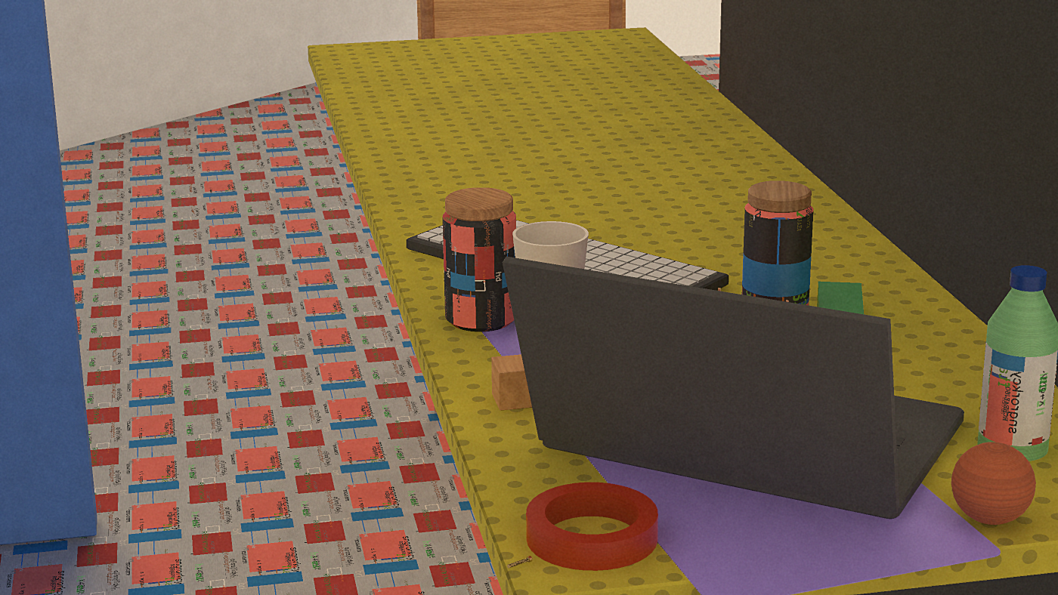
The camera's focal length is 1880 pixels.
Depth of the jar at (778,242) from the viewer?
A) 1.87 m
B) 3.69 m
A
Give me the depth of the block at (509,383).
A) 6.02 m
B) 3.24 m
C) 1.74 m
C
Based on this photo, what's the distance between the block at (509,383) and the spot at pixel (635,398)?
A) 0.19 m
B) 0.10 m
A
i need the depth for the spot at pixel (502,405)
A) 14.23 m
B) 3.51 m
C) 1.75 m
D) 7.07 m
C
